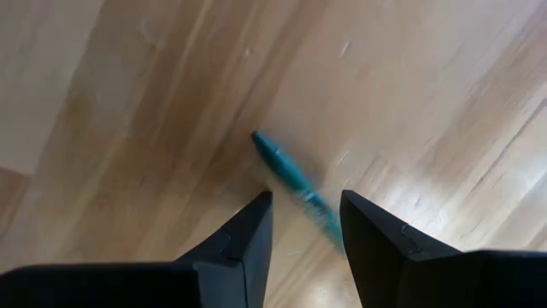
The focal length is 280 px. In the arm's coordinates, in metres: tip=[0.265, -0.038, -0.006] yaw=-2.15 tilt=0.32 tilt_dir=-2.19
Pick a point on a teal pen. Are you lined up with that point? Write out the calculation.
Teal pen: at (286, 171)
Going straight down, the gripper lands at: (298, 196)
Offset right in the picture ≈ -0.005 m
Offset up in the picture ≈ 0.012 m
Picture right, in the arm's axes = (cos(yaw), sin(yaw)) = (cos(-2.15), sin(-2.15)) = (-0.547, -0.837)
Picture up, in the arm's axes = (-sin(yaw), cos(yaw)) = (0.837, -0.547)
Move = offset right × picture right + offset up × picture up = -0.005 × (-0.547, -0.837) + 0.012 × (0.837, -0.547) = (0.013, -0.002) m
New position = tip + move = (0.265, -0.038) + (0.013, -0.002) = (0.278, -0.040) m
Length of the move = √(0.013² + (-0.002)²) = 0.013 m
Lined up (within 0.02 m)? 0.013 < 0.02, so yes
